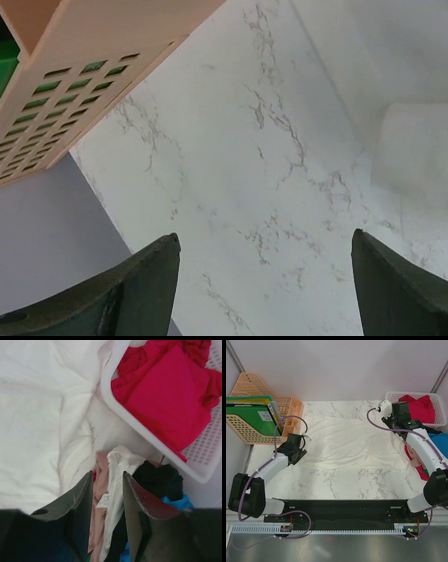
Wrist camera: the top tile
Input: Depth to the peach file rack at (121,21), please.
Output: The camera is 17.3 centimetres from the peach file rack at (121,21).
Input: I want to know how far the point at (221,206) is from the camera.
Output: Depth: 26.4 centimetres.
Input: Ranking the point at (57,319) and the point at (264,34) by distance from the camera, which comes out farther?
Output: My answer is the point at (264,34).
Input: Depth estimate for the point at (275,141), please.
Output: Roughly 21.4 centimetres.
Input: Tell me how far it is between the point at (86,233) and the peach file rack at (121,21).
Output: 29.1 centimetres
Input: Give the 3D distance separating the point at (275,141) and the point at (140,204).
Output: The distance is about 15.6 centimetres.
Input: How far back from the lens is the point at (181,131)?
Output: Looks like 26.2 centimetres.
